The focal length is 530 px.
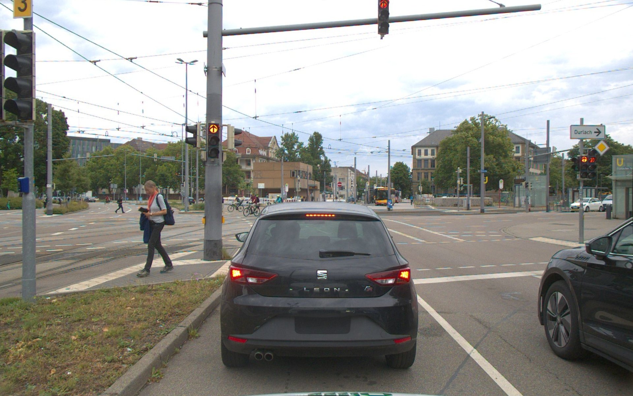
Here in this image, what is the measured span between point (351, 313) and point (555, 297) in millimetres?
2615

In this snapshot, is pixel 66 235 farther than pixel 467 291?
Yes

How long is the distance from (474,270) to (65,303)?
829 cm

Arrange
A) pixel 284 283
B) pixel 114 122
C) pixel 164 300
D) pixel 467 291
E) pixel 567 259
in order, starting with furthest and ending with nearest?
pixel 114 122, pixel 467 291, pixel 164 300, pixel 567 259, pixel 284 283

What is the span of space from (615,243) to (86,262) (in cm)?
1204

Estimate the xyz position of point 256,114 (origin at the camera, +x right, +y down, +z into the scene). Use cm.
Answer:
(-346, -408, 2834)

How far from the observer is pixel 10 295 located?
8463mm

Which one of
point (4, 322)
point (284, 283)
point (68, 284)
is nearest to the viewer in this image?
point (284, 283)

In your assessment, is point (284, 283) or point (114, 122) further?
point (114, 122)

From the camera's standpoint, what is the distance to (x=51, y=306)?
707cm

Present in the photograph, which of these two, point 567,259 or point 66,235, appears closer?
point 567,259

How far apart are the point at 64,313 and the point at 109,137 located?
104ft

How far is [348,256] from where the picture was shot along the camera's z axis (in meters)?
4.27

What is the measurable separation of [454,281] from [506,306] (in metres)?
2.23

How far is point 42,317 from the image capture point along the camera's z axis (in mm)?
6388

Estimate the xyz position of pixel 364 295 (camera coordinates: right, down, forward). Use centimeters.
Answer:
(33, 75, 415)

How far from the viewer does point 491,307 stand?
7.62m

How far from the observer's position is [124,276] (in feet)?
34.2

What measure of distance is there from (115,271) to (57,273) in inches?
49.2

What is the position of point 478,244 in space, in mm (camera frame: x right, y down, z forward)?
(5707, 1710, 19395)

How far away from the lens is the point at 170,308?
21.9 ft

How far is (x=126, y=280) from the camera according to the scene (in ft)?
32.6

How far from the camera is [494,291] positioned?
9135 millimetres
